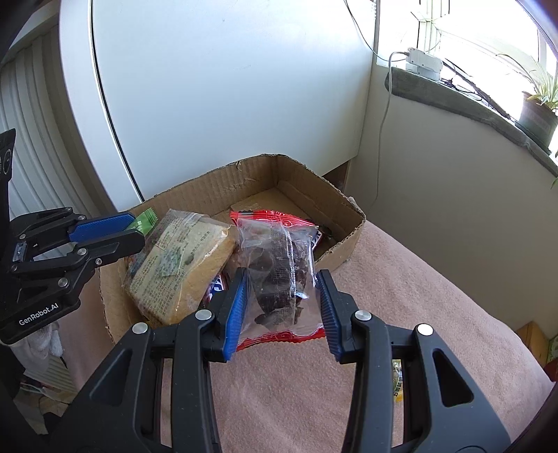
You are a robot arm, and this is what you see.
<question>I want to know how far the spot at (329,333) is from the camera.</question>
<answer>approximately 7.9 centimetres</answer>
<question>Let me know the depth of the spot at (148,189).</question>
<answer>approximately 26.1 centimetres</answer>
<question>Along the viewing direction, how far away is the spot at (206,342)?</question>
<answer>approximately 6.6 centimetres</answer>
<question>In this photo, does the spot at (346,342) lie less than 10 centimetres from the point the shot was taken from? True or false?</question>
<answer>true</answer>
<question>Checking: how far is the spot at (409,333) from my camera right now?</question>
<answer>approximately 6.6 centimetres</answer>
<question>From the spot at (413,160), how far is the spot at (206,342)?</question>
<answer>approximately 62.8 centimetres</answer>
